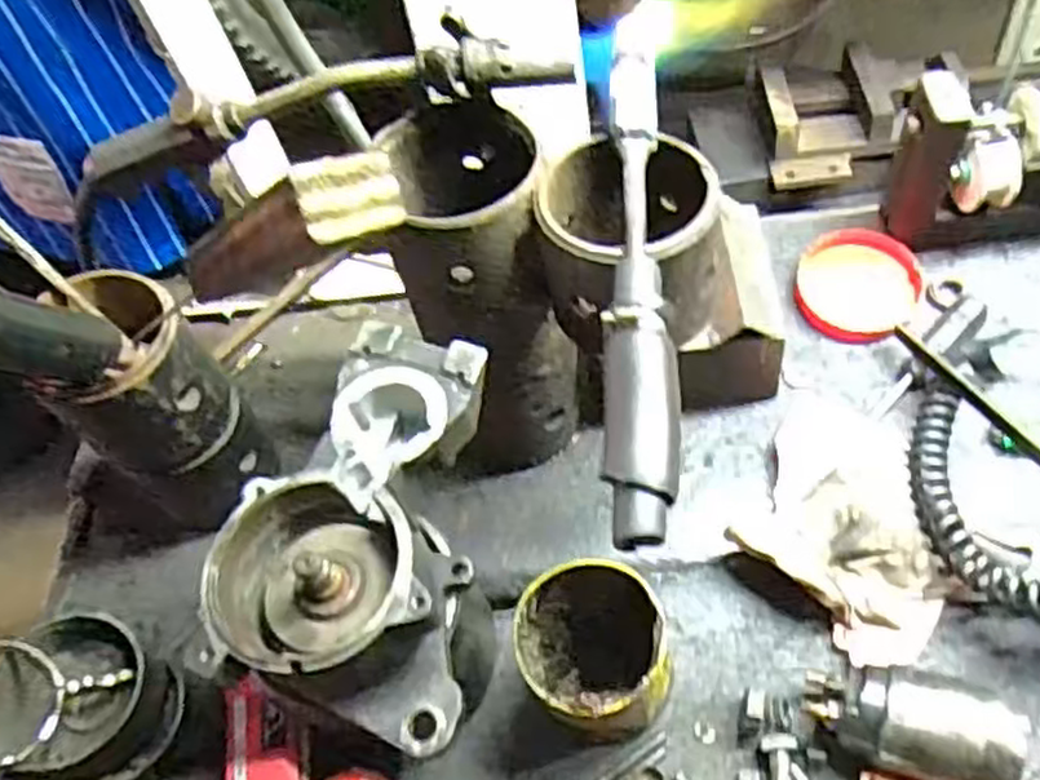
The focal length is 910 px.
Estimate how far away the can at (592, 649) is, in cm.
48.7
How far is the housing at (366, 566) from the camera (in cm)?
43.4
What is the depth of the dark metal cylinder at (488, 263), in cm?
53.6
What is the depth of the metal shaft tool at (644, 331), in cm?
39.5
